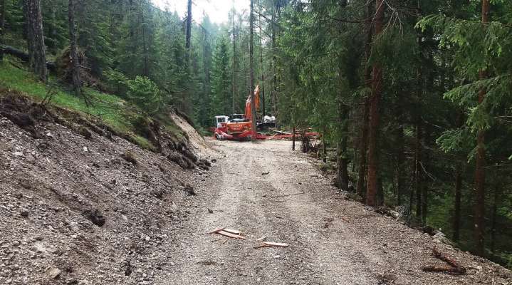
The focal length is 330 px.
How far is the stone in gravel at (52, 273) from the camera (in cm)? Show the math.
Edges: (45, 273), (61, 273)
Real size ≈ 19.1 cm
Apparent size = 61 - 45 = 16 px
Depth = focal length * real size / apparent size = 330 * 19.1 / 16 = 393.9 cm
